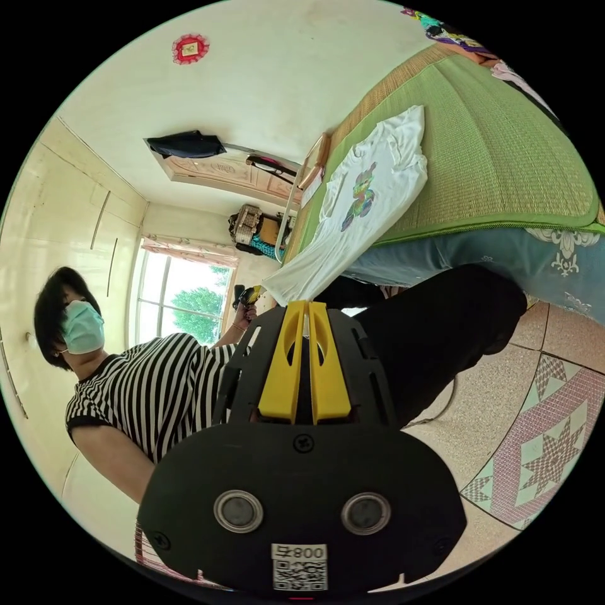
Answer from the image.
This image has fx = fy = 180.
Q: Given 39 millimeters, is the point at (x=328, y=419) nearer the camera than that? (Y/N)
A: N
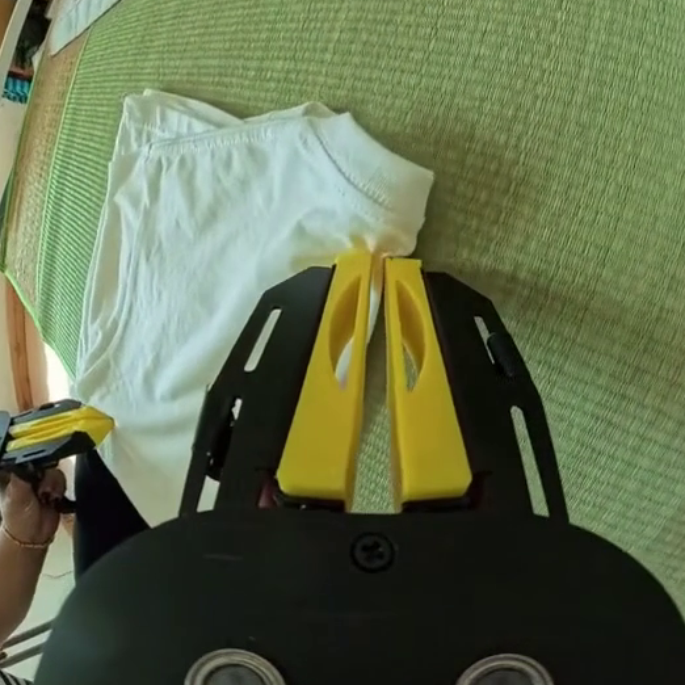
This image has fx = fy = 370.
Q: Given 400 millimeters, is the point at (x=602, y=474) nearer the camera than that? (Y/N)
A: Y
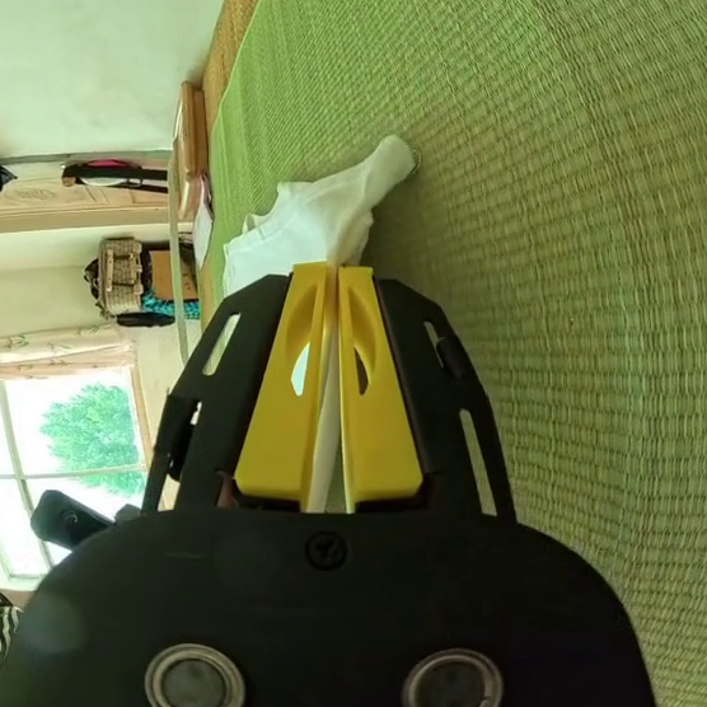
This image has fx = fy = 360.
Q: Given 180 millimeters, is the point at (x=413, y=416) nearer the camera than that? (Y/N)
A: Y
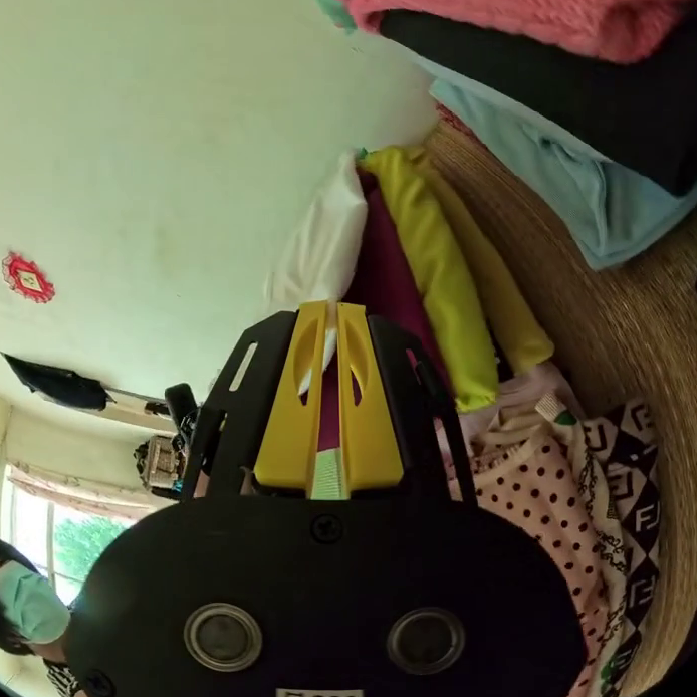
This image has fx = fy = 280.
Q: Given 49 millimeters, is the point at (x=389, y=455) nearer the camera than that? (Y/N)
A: N
